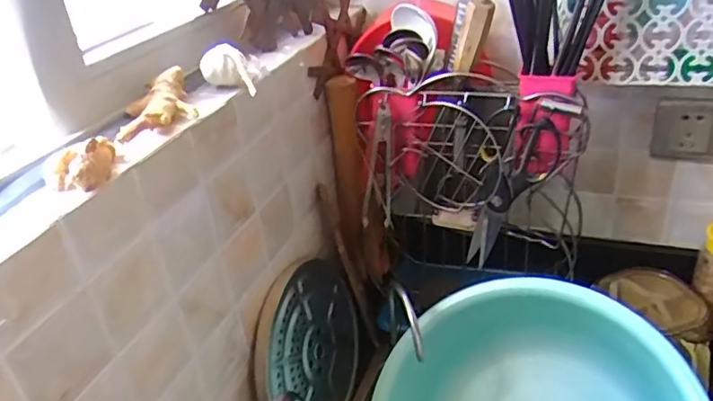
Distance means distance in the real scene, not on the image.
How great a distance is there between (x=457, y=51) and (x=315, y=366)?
0.424 m

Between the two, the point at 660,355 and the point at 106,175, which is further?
the point at 660,355

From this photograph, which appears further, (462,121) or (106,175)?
(462,121)

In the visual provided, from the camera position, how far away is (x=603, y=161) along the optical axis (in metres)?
0.834

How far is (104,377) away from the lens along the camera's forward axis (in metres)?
0.447

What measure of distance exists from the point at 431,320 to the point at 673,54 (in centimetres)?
42.4

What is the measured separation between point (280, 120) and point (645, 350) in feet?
1.606

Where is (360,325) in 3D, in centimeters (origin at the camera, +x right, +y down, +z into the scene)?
(0.6, 18.3, 84.8)

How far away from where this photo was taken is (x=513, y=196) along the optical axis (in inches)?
28.21

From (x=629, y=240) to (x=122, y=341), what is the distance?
2.543 ft

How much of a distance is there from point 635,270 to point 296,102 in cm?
56.2

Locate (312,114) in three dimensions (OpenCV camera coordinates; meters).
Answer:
(-0.056, -0.109, 0.731)

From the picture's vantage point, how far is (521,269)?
945mm

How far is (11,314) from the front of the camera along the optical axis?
372mm

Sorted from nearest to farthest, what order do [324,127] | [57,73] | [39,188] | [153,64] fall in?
[39,188] → [57,73] → [153,64] → [324,127]

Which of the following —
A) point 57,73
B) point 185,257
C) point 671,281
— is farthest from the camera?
point 671,281

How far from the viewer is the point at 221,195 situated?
578 millimetres

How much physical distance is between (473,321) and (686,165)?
374mm

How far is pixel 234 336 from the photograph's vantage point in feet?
2.004

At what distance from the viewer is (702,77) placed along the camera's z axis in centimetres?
65.8

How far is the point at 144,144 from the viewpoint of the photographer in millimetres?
502

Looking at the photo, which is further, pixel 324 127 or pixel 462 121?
pixel 324 127

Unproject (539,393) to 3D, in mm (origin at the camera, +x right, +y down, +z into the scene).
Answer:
(247, 261, 782)
